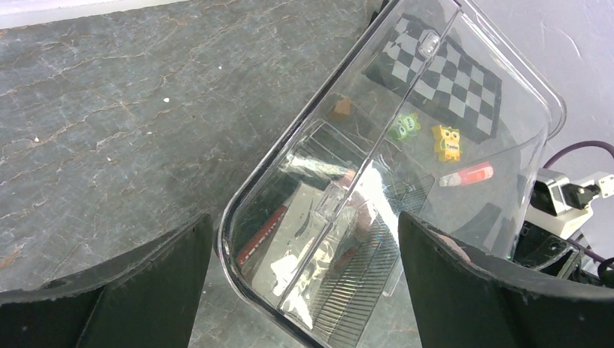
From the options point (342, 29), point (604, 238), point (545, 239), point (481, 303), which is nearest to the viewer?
point (481, 303)

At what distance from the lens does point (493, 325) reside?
2.80 inches

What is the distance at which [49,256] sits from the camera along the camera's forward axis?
14.24 inches

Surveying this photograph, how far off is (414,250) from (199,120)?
410 millimetres

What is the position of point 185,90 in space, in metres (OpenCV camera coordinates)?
(-0.177, -0.122, 0.473)

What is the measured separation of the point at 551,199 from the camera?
1.059 ft

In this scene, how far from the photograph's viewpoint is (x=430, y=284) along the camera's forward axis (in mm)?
108

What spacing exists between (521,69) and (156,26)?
0.48 meters

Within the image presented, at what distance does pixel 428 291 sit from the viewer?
0.359 ft

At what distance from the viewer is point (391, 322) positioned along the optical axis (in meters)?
0.49

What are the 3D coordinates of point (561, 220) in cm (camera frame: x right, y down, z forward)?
(25.2, 4.6, 31.7)

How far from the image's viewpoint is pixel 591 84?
597mm

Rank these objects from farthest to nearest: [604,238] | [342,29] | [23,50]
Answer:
1. [604,238]
2. [342,29]
3. [23,50]

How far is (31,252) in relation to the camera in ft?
1.17

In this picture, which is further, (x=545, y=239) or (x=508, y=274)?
(x=545, y=239)

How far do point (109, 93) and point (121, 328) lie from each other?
444mm

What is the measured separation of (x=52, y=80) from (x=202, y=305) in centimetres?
34.3

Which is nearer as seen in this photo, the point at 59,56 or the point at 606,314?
the point at 606,314

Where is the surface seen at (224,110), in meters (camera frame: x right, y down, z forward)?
(-0.123, -0.095, 0.486)

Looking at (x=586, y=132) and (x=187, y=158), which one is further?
(x=586, y=132)

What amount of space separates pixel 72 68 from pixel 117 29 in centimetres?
8.5

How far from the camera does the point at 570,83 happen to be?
24.52 inches

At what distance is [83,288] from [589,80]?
0.81 metres
